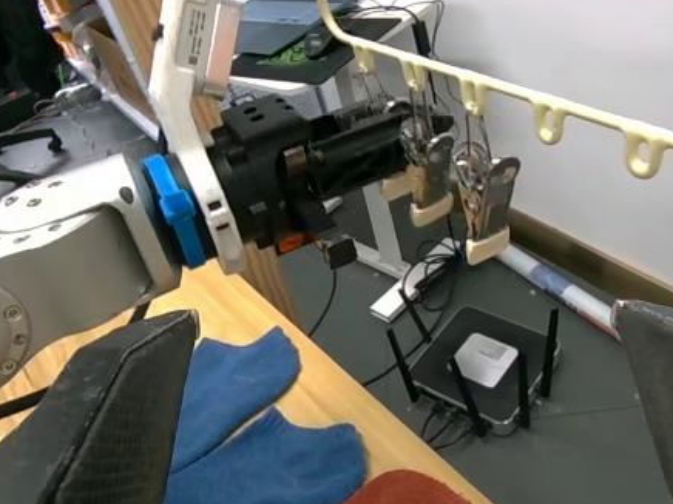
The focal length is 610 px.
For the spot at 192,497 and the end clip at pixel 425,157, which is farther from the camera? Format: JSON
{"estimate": "spot at 192,497"}
